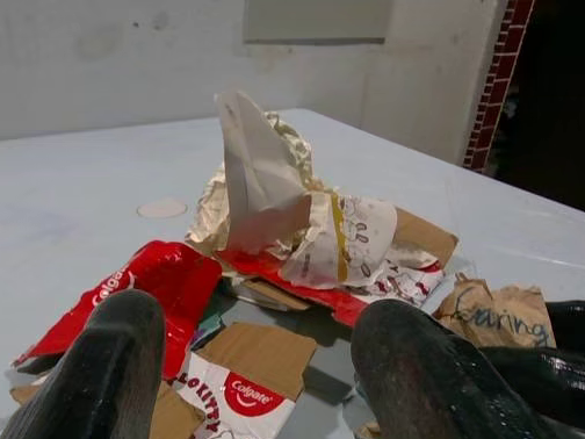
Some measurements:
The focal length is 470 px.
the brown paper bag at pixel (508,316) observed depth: 0.207 m
